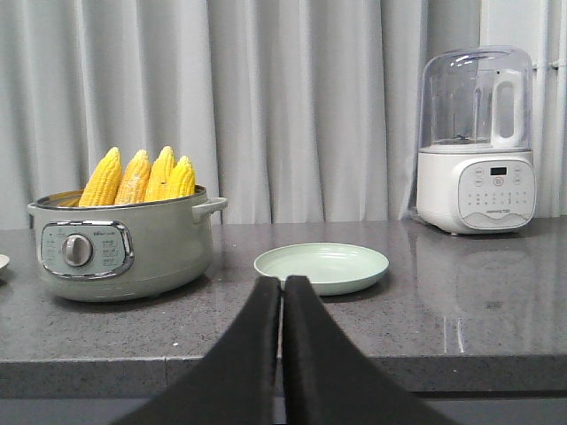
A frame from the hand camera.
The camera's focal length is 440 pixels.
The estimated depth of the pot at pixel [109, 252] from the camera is 545 mm.
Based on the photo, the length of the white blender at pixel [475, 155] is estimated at 353 mm.
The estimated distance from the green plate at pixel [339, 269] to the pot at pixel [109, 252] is 330 mm.
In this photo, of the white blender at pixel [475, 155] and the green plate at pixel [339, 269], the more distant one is the white blender.
